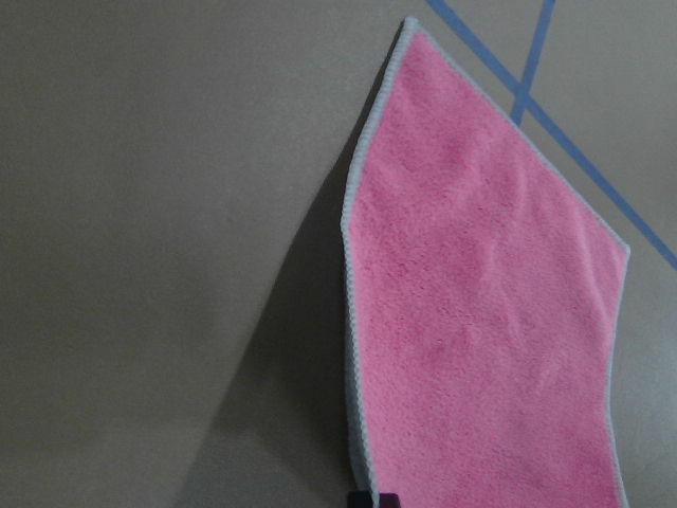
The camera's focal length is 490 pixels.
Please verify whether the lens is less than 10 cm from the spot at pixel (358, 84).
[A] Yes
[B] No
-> [B]
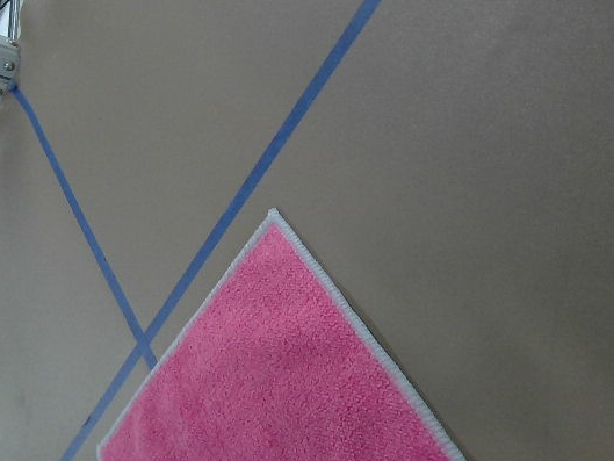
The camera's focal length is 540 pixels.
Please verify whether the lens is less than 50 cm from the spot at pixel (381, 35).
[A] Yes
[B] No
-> [A]
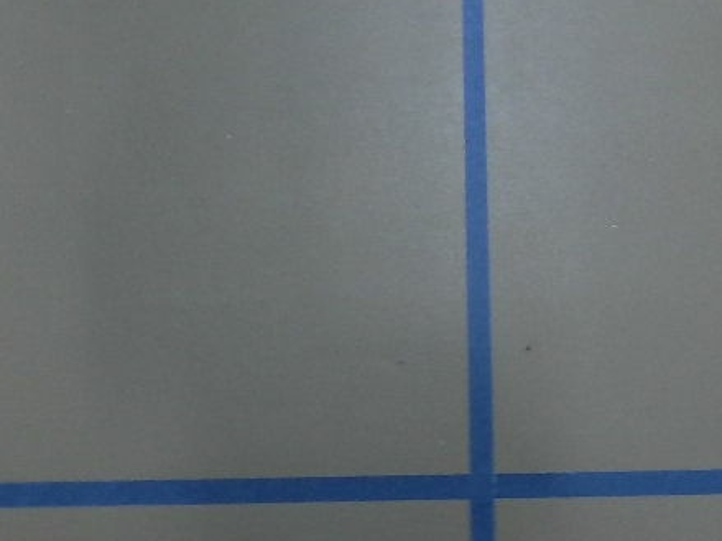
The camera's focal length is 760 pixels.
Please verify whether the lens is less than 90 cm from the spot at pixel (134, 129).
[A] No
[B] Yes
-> [B]
